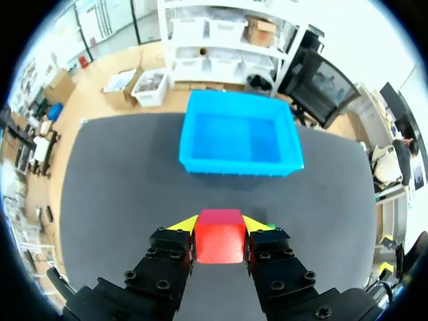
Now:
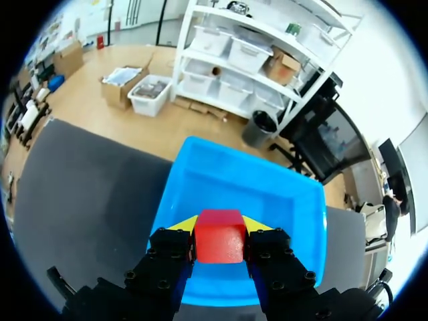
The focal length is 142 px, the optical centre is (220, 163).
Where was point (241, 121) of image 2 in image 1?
[238, 88]
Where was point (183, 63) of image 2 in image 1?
[172, 52]
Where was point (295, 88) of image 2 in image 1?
[280, 47]
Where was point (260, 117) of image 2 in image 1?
[255, 80]
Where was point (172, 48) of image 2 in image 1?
[155, 42]
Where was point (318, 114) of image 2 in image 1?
[304, 64]
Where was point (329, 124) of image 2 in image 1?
[323, 74]
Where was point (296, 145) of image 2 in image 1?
[293, 97]
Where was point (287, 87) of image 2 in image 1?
[271, 48]
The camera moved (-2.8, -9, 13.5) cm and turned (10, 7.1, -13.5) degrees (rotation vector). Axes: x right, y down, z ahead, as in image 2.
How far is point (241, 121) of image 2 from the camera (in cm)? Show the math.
Same point in image 1: (238, 88)
Lens distortion: too large to triangulate
Estimated depth ≈ 142.0 cm
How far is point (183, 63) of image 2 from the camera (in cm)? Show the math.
Same point in image 1: (172, 52)
Lens distortion: too large to triangulate
Estimated depth ≈ 102.9 cm
